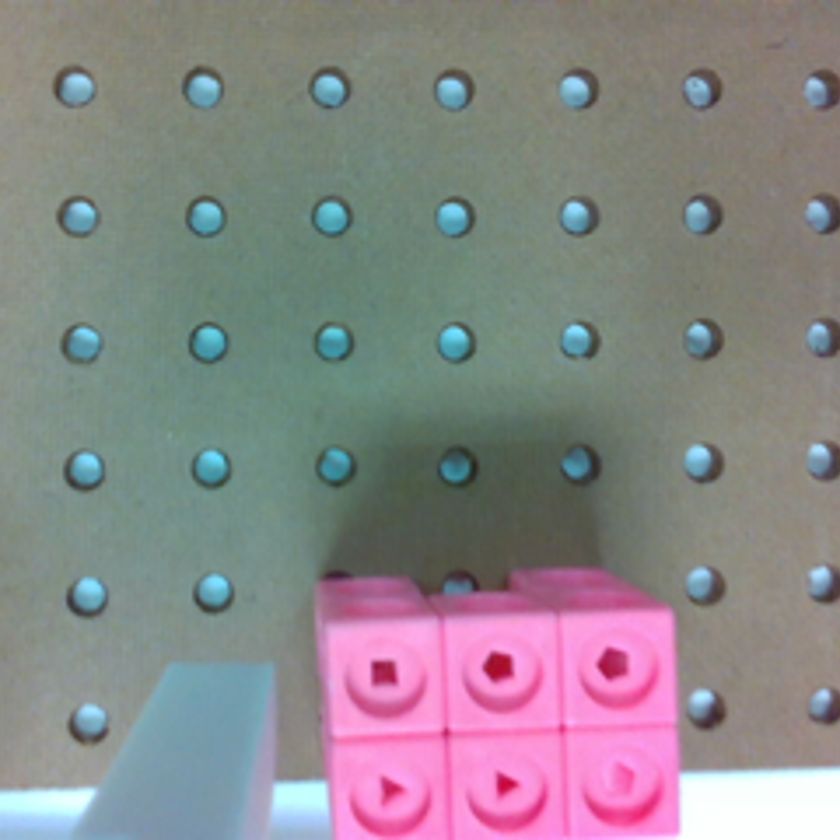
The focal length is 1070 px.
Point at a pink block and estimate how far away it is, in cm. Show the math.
Pixel: (498, 635)
Endpoints: (495, 593), (495, 729)
Apparent span = 729 − 593 = 136 px
Physical span ≈ 2.5 cm
Distance = focal length × physical span ÷ apparent span = 1070 × 2.5 ÷ 136 = 19.7 cm
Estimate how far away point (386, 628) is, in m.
0.179
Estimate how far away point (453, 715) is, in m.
0.180
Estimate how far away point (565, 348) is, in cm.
22.1
